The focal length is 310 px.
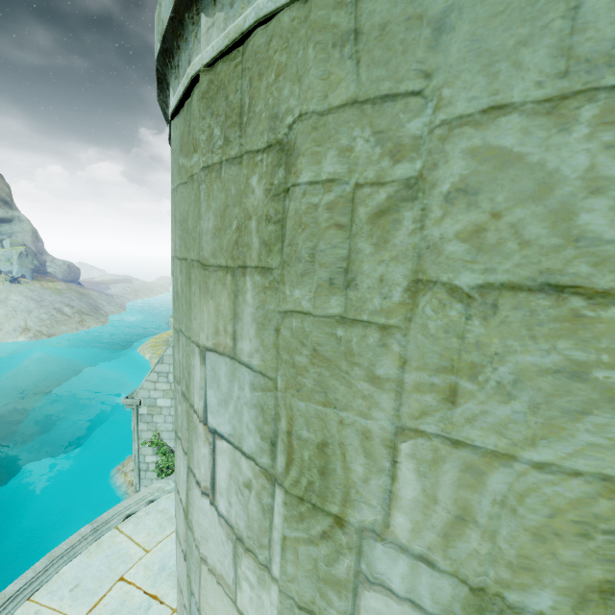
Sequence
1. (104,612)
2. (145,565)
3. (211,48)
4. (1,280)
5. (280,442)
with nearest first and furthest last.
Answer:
(280,442)
(211,48)
(104,612)
(145,565)
(1,280)

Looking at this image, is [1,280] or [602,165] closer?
[602,165]

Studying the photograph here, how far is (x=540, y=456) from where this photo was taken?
0.69 m

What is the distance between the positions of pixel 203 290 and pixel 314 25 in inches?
40.2

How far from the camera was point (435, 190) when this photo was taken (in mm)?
742

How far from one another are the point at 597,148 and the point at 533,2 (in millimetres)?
321

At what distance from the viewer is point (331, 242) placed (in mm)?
894

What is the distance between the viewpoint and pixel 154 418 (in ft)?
33.9

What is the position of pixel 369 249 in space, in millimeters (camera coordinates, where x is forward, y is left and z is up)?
(846, -170, 160)

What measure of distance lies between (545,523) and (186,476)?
1726 millimetres

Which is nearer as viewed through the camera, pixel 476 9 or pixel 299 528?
pixel 476 9

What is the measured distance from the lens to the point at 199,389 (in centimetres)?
149

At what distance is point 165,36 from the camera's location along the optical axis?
1.45 meters

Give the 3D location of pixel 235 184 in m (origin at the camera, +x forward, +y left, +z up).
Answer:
(1.17, 0.27, 0.47)

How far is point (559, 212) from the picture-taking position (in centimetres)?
63

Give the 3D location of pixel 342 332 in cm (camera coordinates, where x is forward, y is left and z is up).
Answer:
(91, -10, -8)

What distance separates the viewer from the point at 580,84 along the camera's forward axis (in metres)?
0.59

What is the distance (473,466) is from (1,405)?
43.2 metres

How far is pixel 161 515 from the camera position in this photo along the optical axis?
7.90 metres

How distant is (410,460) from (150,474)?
12.6 meters

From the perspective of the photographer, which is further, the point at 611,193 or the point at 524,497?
the point at 524,497

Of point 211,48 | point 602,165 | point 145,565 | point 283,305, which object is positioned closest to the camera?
point 602,165

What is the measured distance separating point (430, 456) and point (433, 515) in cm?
16
